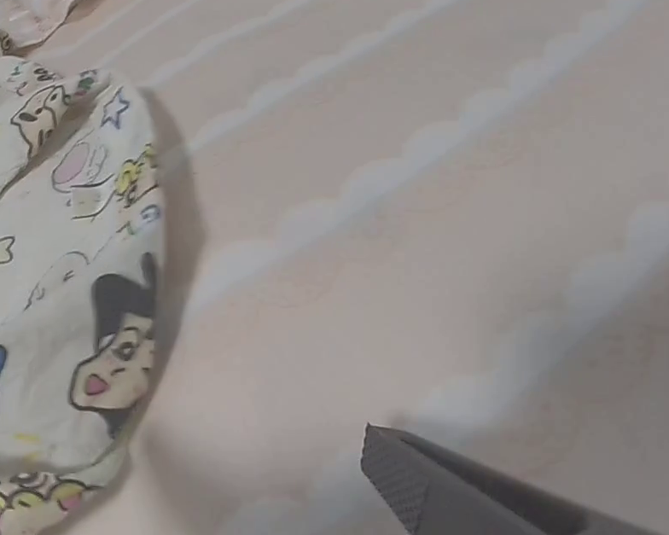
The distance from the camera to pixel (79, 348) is 4.4 inches.
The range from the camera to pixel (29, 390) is 4.1 inches.
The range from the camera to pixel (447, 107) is 7.3 inches.
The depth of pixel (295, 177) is 6.9 inches.
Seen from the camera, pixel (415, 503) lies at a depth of 3.4 inches.
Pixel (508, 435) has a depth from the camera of 4.7 inches.
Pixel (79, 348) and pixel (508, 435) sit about 4.7 inches from each other.
